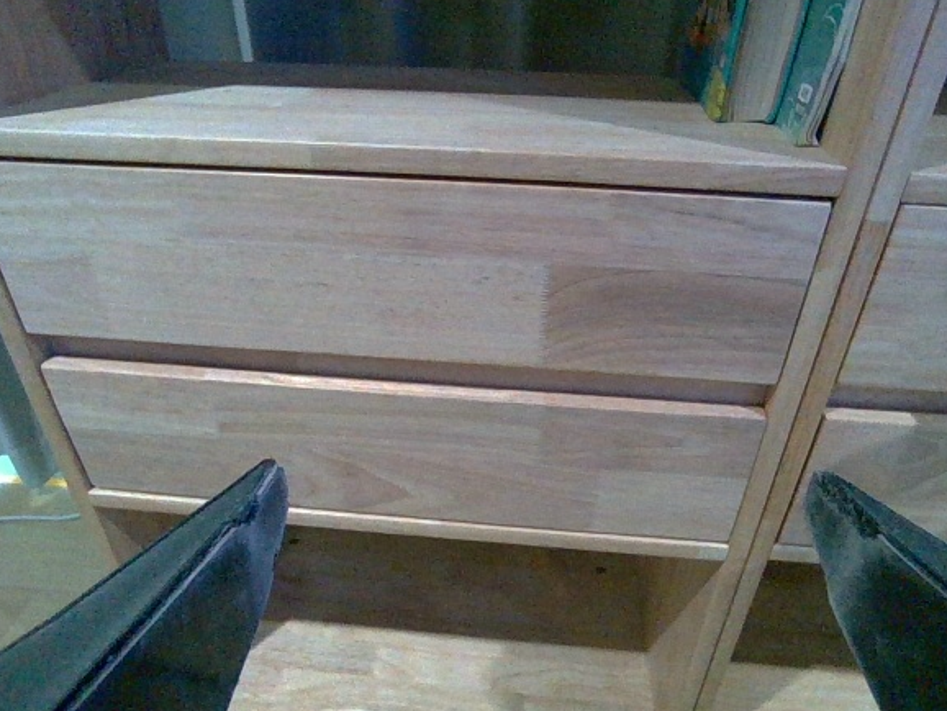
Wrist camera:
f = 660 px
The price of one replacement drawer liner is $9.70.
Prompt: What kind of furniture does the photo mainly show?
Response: The photo mainly shows a light wooden shelving unit with built-in drawers.

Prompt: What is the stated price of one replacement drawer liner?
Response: $9.70

Prompt: I want to know the distance between the gripper fingertips and the drawer fronts at (405, 271). Use millimetres.
Response: 342 mm

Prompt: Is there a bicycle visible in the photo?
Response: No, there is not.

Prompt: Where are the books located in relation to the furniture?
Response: The books are standing on the wooden shelf above the drawers, at its right end.

